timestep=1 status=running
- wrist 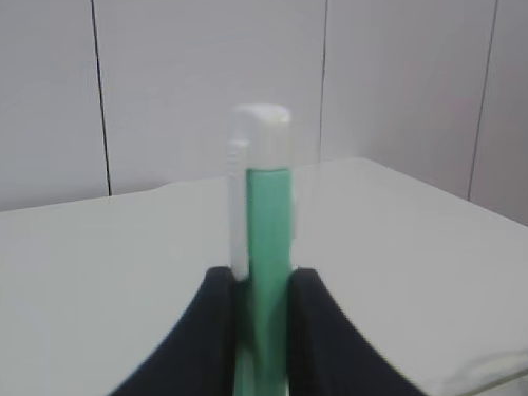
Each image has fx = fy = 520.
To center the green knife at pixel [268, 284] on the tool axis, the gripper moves 0.001 m to the right and 0.009 m up.
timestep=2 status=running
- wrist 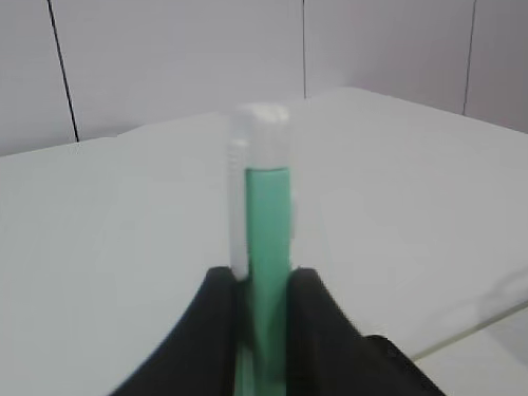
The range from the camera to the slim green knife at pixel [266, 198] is 0.113 m.
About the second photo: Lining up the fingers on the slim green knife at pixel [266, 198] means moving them 0.001 m to the right and 0.027 m up.
